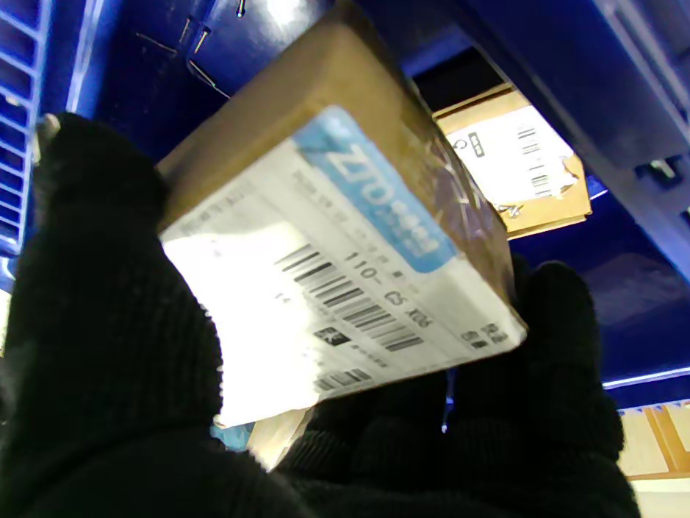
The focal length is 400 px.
distance the surface at column 643, row 218 to the surface at column 522, row 56: 52 mm
the surface at column 537, row 28 or the surface at column 676, row 490 farther away: the surface at column 676, row 490
camera-to-surface at column 643, row 218 distance: 89 mm
